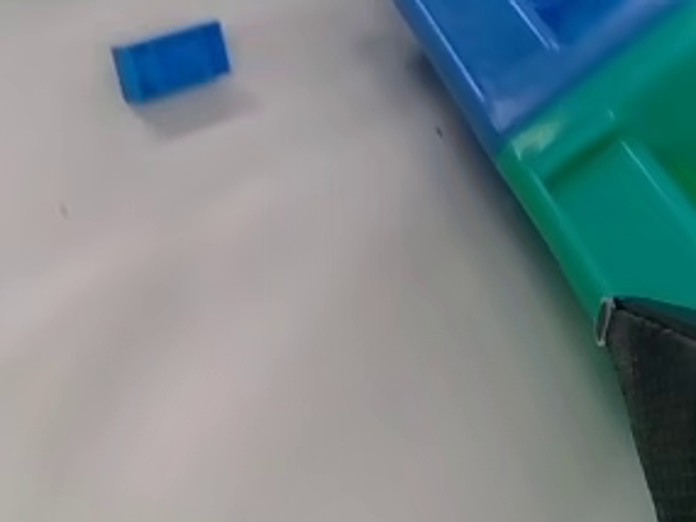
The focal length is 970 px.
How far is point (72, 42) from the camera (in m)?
0.30
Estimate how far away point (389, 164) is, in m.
0.27
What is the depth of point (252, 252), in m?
0.24
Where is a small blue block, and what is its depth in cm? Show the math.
Location: (167, 64)
Opposite edges: (120, 78), (226, 48)
Size in pixels = √((226 - 120)² + (78 - 48)²) = 110 px
Actual size ≈ 3.2 cm
Distance = focal length × actual size / size in pixels = 970 × 3.2 / 110 = 28.2 cm
